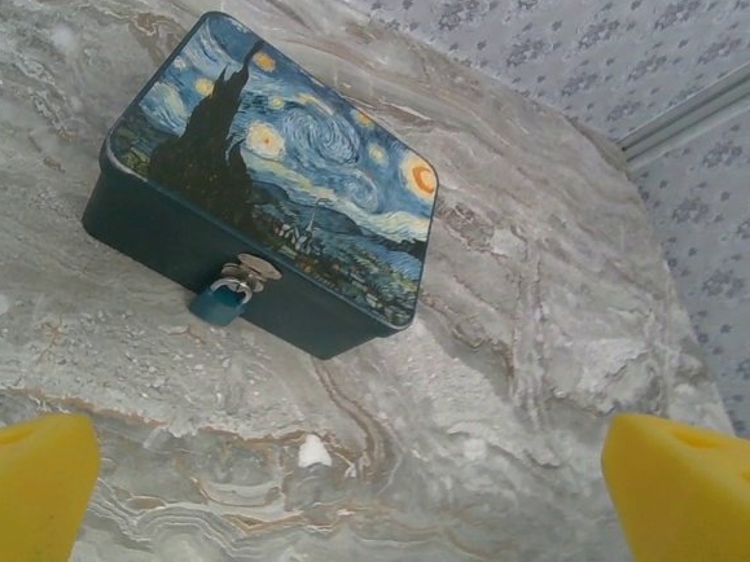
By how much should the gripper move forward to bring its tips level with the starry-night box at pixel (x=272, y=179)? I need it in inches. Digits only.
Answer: 7.0
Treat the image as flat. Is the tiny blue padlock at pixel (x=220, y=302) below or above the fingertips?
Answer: above
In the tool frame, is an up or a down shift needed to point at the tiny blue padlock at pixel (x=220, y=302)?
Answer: down
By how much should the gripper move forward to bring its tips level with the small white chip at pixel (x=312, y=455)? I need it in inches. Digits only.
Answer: 5.6
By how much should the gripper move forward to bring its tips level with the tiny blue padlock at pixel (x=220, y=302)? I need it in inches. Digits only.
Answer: 6.4
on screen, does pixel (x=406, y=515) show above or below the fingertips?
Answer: below
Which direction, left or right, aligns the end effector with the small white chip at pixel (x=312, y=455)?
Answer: left
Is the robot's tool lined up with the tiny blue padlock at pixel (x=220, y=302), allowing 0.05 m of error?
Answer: no
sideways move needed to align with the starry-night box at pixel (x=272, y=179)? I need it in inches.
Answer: left by 1.5
